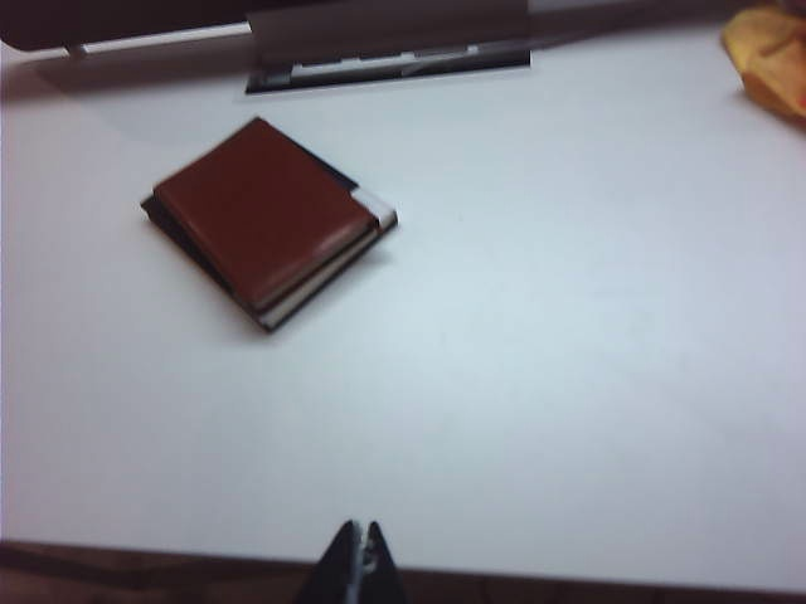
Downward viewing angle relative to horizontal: 56°
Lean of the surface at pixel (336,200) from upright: 87°
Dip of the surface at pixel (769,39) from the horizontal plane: 22°
